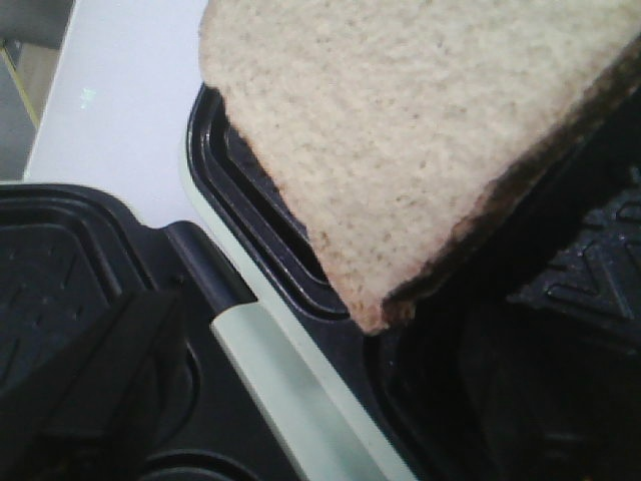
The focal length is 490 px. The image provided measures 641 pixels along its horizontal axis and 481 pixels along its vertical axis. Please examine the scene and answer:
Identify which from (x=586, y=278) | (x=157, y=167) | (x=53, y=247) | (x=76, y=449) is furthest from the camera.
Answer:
(x=157, y=167)

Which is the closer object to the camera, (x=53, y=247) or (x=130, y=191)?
(x=53, y=247)

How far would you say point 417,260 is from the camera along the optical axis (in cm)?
11.5

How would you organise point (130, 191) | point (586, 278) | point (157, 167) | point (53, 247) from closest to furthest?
point (586, 278) → point (53, 247) → point (157, 167) → point (130, 191)

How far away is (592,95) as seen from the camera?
3.64 inches

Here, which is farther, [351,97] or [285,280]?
[285,280]

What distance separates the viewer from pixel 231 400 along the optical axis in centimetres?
14.6

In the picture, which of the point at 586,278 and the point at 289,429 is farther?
the point at 289,429

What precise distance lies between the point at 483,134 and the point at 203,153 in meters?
0.134

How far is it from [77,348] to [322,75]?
90mm

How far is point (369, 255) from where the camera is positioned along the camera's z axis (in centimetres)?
12.3

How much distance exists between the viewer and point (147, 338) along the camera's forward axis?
0.088 meters

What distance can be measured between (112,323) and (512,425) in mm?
72

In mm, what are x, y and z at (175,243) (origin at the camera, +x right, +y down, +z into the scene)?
(-56, 10, 190)

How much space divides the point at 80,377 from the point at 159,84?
0.303 metres

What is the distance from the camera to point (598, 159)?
0.352 feet

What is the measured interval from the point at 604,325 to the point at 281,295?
99 millimetres

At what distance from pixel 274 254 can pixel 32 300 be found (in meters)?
0.077

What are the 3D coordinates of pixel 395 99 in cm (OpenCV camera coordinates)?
(1.8, -2.8, 11.8)

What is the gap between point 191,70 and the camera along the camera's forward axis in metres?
0.317

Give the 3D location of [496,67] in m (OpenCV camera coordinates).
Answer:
(0.036, -0.031, 0.101)

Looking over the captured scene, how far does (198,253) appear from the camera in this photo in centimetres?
18.8

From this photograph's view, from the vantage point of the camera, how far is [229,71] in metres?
0.166
